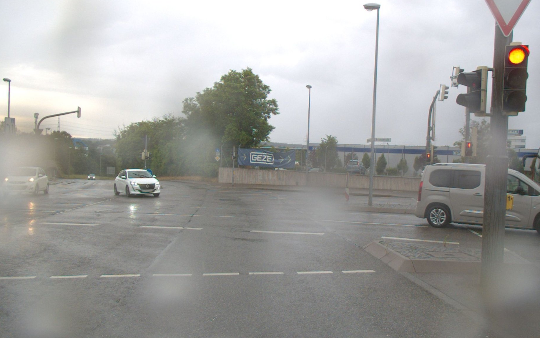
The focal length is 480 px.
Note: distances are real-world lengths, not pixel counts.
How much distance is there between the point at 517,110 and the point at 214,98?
4482 centimetres

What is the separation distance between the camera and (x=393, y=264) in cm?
755

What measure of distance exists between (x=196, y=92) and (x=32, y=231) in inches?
1846

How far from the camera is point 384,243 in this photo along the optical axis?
8.90 meters

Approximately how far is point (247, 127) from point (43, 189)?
2556 centimetres

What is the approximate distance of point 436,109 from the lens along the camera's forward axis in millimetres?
32360

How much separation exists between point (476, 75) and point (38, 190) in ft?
83.8

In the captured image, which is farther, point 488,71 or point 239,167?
point 239,167

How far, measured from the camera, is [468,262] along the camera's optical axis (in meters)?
7.54

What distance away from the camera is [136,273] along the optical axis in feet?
23.0

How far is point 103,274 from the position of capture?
268 inches

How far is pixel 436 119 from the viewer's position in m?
32.3

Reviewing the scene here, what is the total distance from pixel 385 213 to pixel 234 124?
1267 inches

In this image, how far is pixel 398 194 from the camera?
3152 centimetres

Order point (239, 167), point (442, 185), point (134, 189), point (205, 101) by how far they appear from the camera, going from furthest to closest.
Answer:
point (205, 101), point (239, 167), point (134, 189), point (442, 185)

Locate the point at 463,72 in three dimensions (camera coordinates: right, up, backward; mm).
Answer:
(2626, 1241, -6426)

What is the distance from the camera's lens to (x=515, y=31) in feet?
20.3

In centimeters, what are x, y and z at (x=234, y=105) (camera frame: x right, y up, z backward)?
(-355, 601, -4747)

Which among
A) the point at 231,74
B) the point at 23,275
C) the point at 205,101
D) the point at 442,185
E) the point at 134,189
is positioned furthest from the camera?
the point at 205,101

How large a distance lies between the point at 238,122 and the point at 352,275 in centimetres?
4270

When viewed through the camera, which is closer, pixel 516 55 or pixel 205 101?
pixel 516 55

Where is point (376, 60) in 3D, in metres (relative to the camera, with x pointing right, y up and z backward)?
(4.45, 4.31, -19.75)
